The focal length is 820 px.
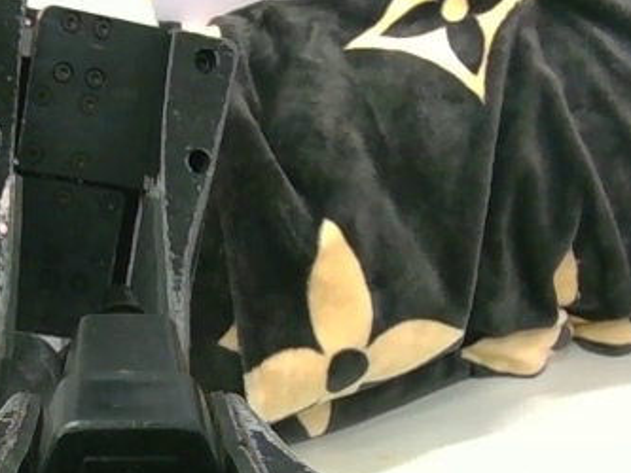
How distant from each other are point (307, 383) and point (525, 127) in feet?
0.703

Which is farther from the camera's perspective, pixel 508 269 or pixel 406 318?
pixel 508 269

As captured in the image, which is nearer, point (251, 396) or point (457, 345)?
point (251, 396)

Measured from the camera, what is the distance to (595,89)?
583 mm

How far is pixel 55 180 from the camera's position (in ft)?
0.792

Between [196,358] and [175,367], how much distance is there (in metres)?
0.427

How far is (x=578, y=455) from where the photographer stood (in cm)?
56.4

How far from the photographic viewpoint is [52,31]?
9.30 inches

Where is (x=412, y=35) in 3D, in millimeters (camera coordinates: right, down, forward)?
(62, -137, 605)

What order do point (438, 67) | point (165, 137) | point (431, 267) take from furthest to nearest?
point (438, 67) → point (431, 267) → point (165, 137)

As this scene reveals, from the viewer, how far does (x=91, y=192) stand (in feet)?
0.805

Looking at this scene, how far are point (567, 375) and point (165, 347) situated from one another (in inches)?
21.76

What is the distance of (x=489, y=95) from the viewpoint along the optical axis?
570 millimetres

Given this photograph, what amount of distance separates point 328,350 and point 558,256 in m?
0.168

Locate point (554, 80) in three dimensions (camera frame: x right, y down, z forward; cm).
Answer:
(14.7, -9.8, 57.9)

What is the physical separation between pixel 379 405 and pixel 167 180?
0.401 m

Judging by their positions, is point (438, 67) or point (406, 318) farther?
point (438, 67)

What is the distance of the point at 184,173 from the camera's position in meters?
0.232

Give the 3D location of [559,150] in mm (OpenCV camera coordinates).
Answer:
(150, -53, 570)

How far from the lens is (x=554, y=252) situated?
0.578 meters

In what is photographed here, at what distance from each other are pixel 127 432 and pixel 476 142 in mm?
490

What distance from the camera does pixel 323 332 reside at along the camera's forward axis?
52.0cm

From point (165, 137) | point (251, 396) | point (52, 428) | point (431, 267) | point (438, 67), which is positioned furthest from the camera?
point (438, 67)
